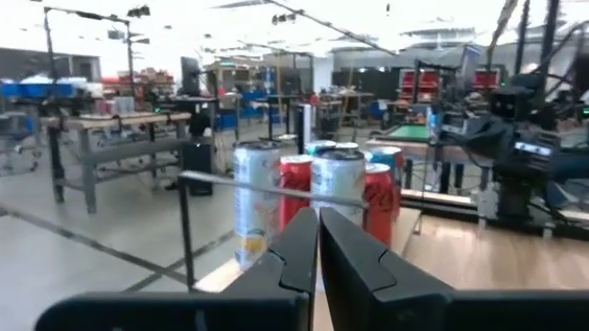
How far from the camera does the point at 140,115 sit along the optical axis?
3.627 metres

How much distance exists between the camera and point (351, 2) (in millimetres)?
4507

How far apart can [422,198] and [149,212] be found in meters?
2.880

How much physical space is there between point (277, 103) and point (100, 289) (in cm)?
370.7

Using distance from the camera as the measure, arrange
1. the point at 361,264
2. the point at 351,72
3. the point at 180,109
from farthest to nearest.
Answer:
1. the point at 351,72
2. the point at 180,109
3. the point at 361,264

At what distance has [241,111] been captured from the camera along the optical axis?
209.03 inches

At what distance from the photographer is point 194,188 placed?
12.594 feet

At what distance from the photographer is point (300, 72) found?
5.007m

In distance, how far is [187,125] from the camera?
448.7 centimetres

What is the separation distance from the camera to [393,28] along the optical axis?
454.9 centimetres

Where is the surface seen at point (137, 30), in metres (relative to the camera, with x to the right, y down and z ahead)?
(-2.228, -1.909, 4.717)

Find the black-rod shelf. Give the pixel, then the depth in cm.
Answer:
(184, 234), 37.1 cm

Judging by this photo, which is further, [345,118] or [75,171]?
[345,118]

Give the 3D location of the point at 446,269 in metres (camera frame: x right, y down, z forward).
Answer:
(0.230, 0.158, 0.515)

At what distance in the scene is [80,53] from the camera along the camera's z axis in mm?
4564

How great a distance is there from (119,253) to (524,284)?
246.7 centimetres

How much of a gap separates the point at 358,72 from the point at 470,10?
1.566 metres

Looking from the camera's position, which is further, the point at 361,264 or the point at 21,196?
the point at 21,196
